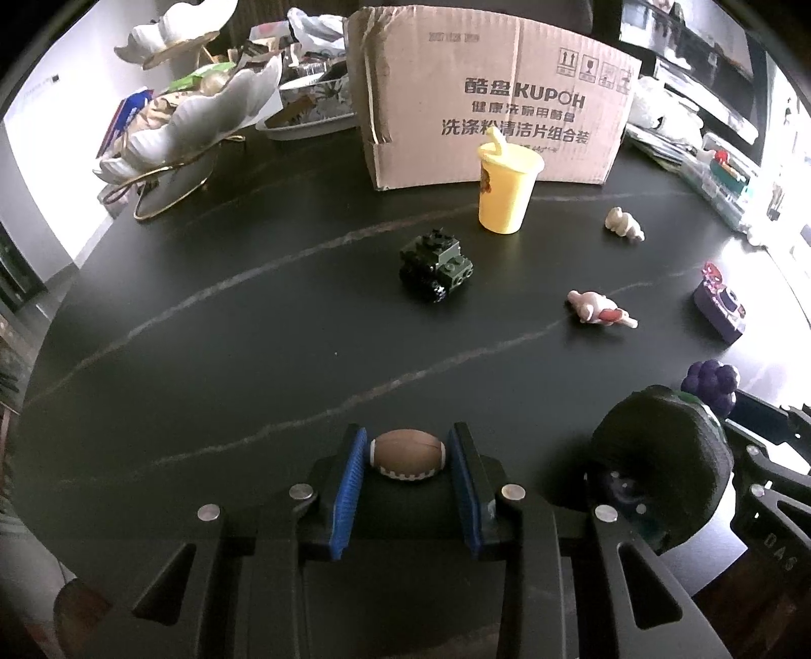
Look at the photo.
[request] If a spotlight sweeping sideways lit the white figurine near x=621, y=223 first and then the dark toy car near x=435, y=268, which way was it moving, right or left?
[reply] left
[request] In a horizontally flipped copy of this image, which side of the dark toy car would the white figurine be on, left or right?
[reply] left
